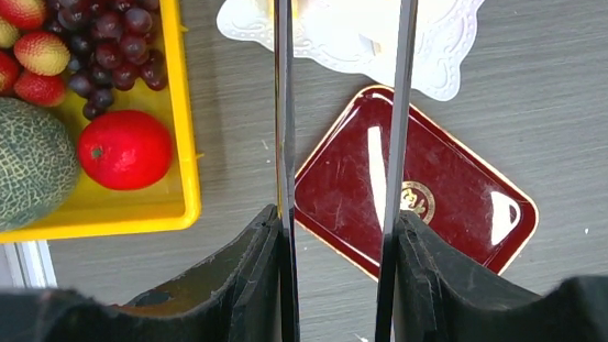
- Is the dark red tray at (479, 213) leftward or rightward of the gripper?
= right
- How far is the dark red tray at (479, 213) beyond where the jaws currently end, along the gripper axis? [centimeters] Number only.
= 17.5
